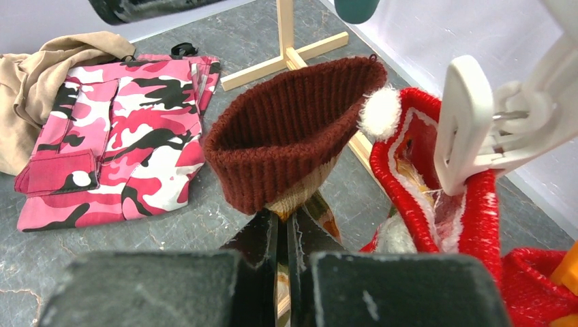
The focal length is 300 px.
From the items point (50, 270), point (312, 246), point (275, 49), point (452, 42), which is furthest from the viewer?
point (275, 49)

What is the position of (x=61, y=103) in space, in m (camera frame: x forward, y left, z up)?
(0.477, 0.370, 0.100)

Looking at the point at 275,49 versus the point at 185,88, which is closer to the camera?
the point at 185,88

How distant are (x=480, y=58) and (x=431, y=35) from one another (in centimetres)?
9.4

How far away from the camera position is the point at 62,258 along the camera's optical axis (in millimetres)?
402

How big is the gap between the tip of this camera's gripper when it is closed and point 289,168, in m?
0.065

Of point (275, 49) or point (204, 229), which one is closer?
point (204, 229)

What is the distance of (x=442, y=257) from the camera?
0.034 metres

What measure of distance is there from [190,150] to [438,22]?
0.438 metres

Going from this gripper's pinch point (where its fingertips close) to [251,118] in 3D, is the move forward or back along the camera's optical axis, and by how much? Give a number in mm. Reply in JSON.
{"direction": "back", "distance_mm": 51}

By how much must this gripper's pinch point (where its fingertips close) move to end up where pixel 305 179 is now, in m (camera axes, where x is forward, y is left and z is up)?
(-0.057, -0.007, 0.012)

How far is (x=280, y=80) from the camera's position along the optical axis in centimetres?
9.8

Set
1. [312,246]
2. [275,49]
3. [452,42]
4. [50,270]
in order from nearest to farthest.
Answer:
[312,246] → [50,270] → [452,42] → [275,49]

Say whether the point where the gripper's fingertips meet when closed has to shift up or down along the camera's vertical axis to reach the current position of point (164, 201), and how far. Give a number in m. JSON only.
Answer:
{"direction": "down", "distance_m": 0.034}

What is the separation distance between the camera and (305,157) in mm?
85

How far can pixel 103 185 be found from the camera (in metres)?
0.425

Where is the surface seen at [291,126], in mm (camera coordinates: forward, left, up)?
(107, -1, 14)

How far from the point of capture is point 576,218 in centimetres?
39.8

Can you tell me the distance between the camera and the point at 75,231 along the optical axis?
421mm

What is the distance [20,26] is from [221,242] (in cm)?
61.6

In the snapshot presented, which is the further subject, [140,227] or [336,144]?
[140,227]

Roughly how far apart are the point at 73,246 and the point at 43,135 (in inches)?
7.26

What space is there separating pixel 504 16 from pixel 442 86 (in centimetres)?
14.1

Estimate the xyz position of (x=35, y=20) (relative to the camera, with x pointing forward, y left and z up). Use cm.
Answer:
(59.2, 50.9, 29.1)

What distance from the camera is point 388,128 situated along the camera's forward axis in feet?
0.311

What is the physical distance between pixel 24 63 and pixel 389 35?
2.125ft

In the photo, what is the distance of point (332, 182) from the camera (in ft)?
1.463
